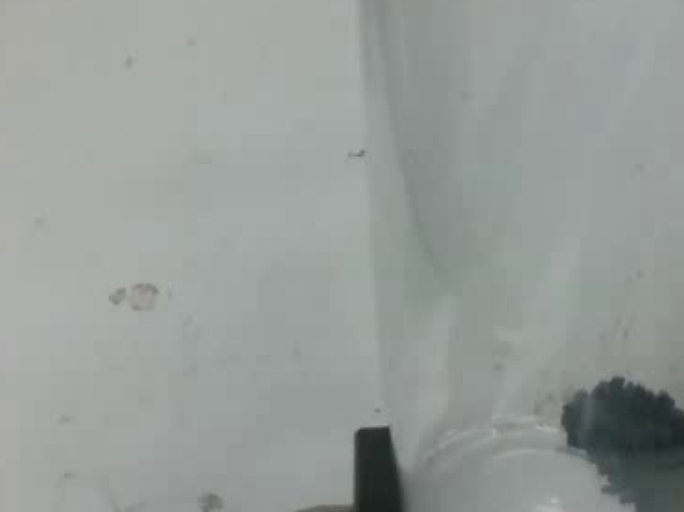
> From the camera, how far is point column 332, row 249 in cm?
42.8
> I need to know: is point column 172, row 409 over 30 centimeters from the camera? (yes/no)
yes
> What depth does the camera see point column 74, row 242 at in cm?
46.4
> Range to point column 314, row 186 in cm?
44.6
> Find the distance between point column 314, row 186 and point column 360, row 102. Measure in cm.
4.4
